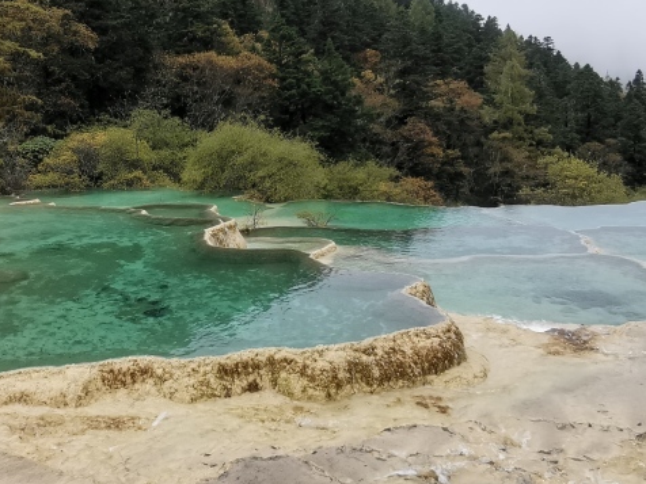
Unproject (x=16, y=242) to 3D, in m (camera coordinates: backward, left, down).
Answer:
(-11.04, 6.25, 0.00)

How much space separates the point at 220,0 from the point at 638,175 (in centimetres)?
3335

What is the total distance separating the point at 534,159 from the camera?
39.2 meters

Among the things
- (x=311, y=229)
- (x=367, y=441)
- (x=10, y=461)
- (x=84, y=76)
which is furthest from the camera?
(x=84, y=76)

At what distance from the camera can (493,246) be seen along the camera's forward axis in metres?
14.7

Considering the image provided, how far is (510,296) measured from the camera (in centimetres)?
1044

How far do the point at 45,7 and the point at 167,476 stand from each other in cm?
2809

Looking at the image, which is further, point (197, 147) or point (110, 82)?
point (110, 82)

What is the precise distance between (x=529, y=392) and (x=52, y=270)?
7.21 metres

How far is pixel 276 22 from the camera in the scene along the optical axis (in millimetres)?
35207

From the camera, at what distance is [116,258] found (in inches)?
400

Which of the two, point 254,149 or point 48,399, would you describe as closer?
point 48,399

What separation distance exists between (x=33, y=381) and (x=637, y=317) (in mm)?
8422

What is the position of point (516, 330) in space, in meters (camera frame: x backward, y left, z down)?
(-8.37, -2.42, 1.13)

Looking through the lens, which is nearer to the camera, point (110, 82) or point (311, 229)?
point (311, 229)

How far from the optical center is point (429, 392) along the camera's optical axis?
6.40m

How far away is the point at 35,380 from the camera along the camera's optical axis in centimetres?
539

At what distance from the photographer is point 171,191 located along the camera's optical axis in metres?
20.0

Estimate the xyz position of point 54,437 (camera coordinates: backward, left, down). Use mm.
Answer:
(-4609, 2230, 1614)

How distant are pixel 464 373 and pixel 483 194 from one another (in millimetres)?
33774

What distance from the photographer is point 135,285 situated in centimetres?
872

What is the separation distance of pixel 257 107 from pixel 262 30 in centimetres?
890

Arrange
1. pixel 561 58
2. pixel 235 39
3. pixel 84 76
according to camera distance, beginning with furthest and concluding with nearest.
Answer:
pixel 561 58 > pixel 235 39 > pixel 84 76
